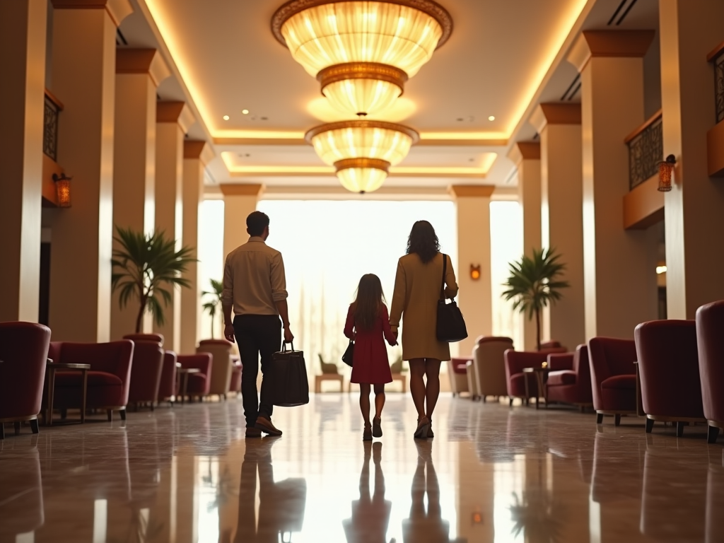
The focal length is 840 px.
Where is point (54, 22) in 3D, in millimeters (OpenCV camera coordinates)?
(-3445, -2795, 9414)

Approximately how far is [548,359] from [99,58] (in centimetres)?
664

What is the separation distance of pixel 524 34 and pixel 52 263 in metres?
6.80

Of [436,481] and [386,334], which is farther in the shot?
[386,334]

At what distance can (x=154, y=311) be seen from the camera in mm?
10602

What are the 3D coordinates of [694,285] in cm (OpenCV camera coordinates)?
(311, 14, 786)

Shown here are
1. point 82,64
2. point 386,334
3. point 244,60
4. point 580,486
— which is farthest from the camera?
point 244,60

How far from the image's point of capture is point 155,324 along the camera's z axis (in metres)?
13.2

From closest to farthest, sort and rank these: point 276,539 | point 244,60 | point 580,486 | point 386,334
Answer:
point 276,539 < point 580,486 < point 386,334 < point 244,60

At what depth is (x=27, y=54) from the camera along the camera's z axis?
729 centimetres

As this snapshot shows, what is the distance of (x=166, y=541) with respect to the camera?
224 cm

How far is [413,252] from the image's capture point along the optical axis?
5961 mm

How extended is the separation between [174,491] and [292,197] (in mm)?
16744

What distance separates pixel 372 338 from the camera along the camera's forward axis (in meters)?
5.88

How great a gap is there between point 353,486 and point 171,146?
431 inches

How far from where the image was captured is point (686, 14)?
8039 millimetres

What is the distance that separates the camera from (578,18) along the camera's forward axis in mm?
10664

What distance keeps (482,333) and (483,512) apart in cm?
1640

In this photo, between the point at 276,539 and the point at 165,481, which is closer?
the point at 276,539

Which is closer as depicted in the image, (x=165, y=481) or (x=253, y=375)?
(x=165, y=481)

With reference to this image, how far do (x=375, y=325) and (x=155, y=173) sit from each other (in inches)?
337

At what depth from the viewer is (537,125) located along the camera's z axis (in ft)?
46.3

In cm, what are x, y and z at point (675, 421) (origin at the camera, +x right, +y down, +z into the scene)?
(232, 110, 620)
